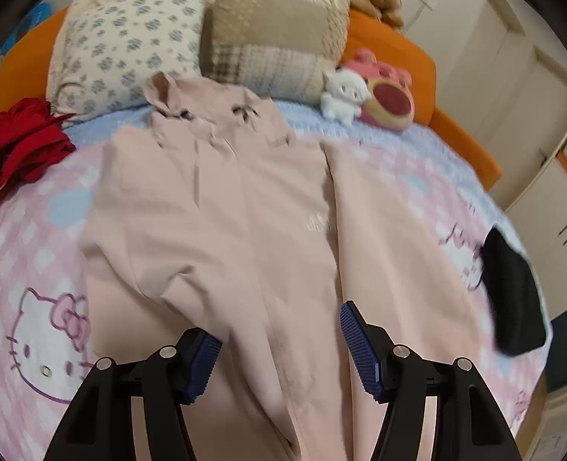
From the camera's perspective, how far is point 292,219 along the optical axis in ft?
0.831

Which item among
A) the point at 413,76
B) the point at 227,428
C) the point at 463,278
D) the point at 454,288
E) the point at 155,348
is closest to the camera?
the point at 227,428

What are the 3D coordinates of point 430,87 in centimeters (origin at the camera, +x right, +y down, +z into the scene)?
(67.8, -68.5, 76.3)

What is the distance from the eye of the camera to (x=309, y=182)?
0.297 metres

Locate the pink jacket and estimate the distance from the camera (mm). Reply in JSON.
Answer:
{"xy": [220, 223], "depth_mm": 224}

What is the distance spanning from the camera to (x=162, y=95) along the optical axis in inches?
13.71

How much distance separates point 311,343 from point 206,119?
13.99 inches

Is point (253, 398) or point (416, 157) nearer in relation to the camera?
point (253, 398)

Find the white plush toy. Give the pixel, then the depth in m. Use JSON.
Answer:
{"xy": [342, 95], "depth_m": 0.547}

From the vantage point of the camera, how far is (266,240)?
0.227m

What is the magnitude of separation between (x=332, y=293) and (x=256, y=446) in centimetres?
15.0

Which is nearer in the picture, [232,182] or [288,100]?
[232,182]

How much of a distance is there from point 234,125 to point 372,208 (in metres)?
0.233

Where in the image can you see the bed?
(35, 260)

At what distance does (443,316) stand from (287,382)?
18.8 centimetres

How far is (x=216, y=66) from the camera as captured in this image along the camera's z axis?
1.521 feet

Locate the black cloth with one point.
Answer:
(513,294)

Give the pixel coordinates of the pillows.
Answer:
(137, 46)

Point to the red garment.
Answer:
(20,147)

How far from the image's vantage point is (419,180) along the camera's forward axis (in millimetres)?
469

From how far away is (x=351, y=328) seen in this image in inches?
3.75

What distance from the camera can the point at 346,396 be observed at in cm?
14.9

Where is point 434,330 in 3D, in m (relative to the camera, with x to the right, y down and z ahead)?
(0.171, 0.109, 0.203)
